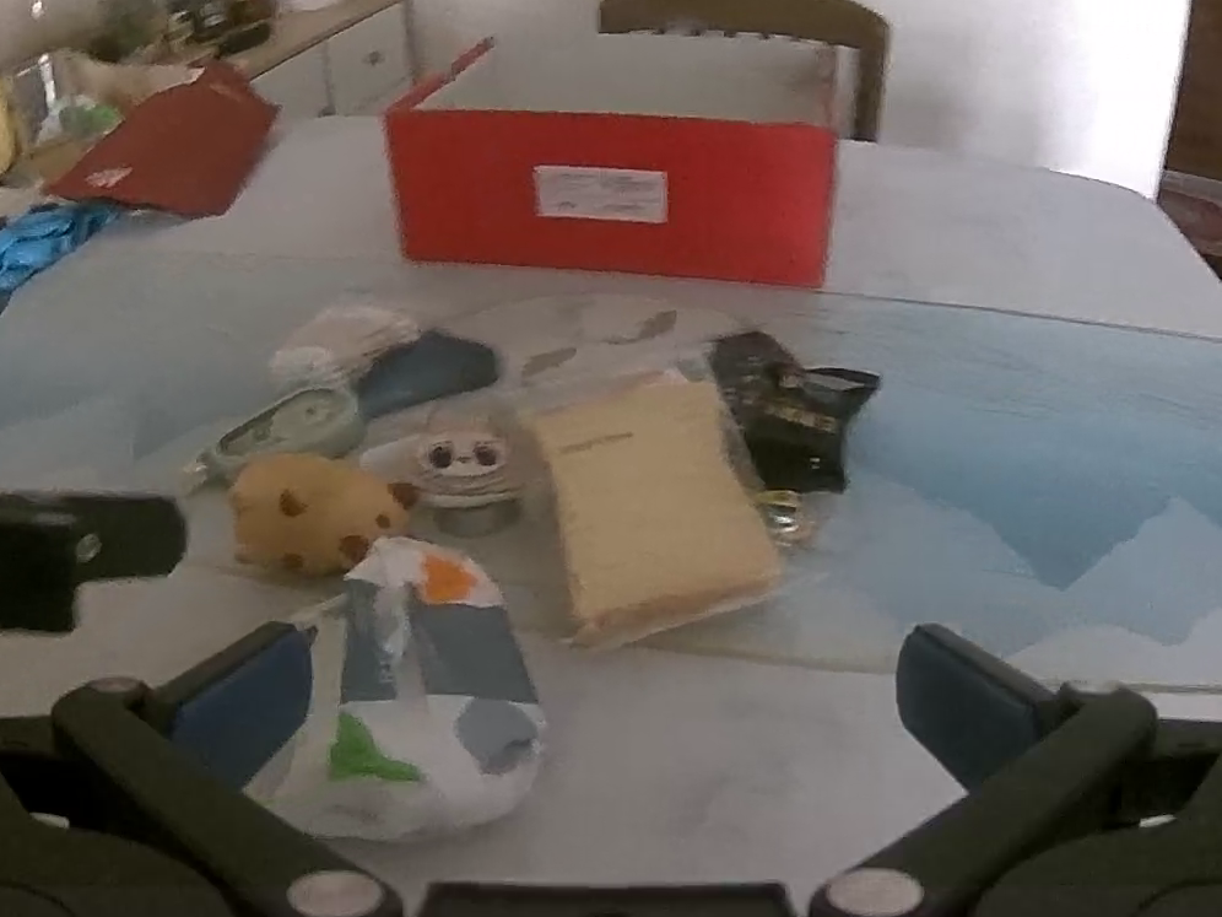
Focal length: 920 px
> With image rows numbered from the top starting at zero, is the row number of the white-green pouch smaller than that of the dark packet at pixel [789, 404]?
no
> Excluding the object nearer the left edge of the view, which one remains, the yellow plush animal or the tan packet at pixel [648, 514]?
the tan packet
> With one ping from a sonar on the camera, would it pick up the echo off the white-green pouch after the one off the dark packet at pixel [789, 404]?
no
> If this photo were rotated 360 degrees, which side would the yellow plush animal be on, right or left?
left
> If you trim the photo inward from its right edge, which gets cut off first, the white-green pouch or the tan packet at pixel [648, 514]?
the tan packet
